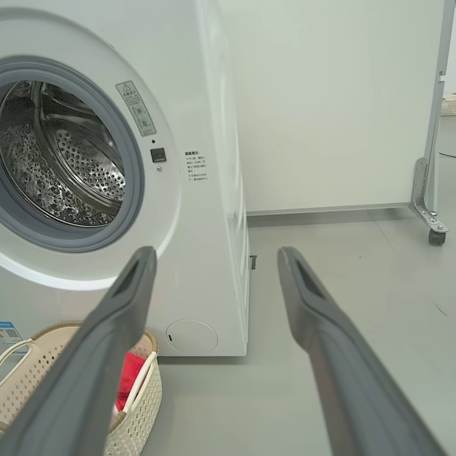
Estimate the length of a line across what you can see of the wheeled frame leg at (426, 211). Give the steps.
Physical size ~ 25.7 cm
Opposite edges: (415, 169), (436, 244)
Size in the image = sqrt((436 - 415)**2 + (244 - 169)**2) = 78 px
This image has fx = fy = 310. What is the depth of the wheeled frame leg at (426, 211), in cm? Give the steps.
Distance = focal length * physical size / size in the image = 310 * 25.7 / 78 = 102.1 cm
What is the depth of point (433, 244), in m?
0.98
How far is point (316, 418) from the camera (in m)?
0.57
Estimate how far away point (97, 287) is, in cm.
63.3
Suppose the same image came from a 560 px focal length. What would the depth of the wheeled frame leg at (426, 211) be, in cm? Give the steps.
Distance = focal length * physical size / size in the image = 560 * 25.7 / 78 = 184.5 cm
